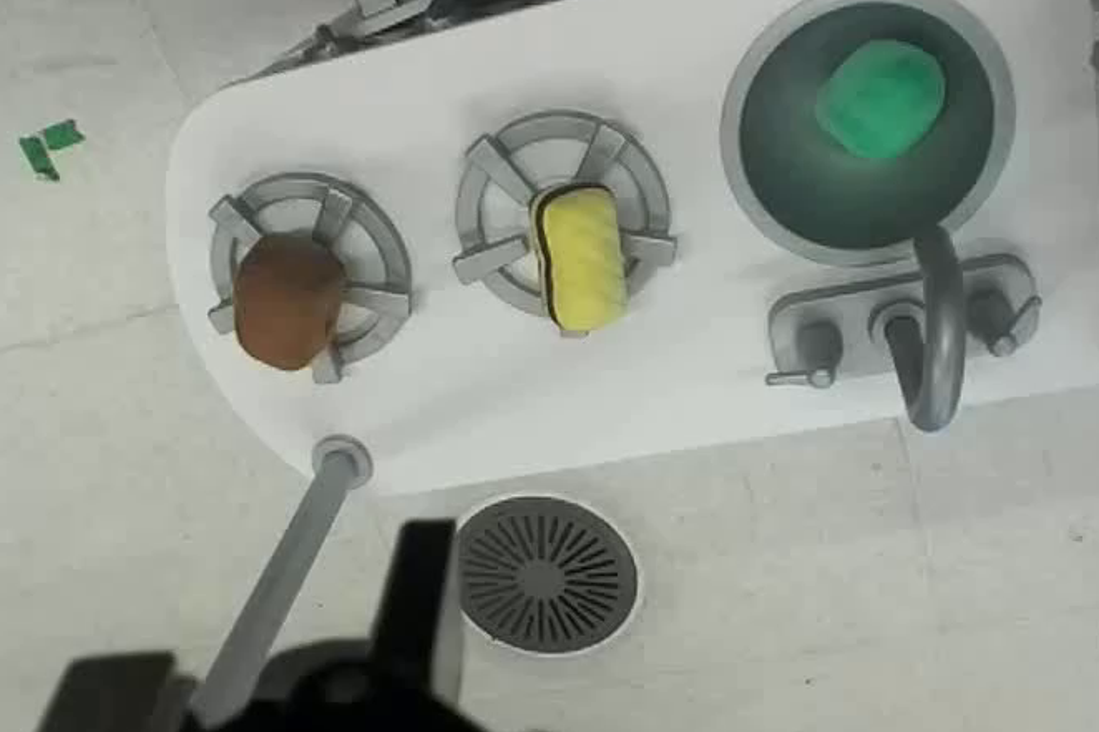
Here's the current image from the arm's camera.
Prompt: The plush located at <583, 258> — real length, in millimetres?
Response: About 82 mm.

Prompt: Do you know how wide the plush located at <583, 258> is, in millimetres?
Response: Close to 48 mm.

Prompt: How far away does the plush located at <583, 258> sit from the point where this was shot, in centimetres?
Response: I'd say 67.9 cm.

